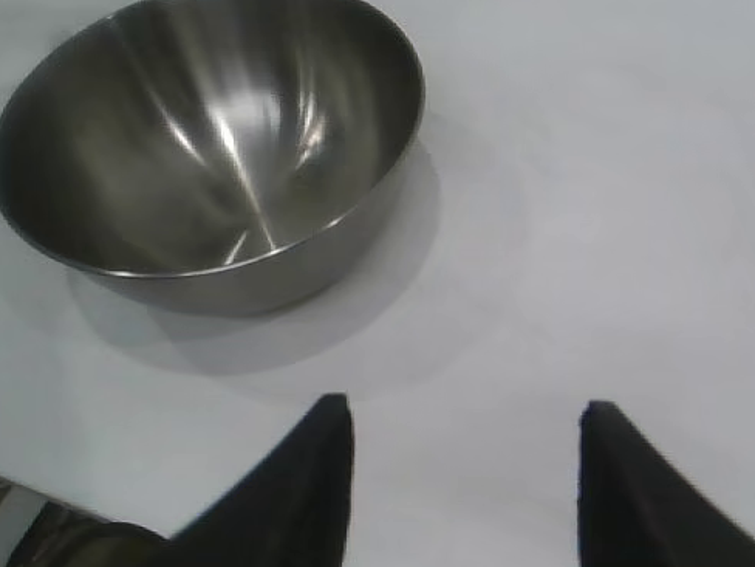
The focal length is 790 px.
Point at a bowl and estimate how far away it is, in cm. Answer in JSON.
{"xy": [201, 152], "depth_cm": 41.7}
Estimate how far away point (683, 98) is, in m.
0.457
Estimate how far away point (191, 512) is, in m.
0.315
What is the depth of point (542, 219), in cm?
40.4
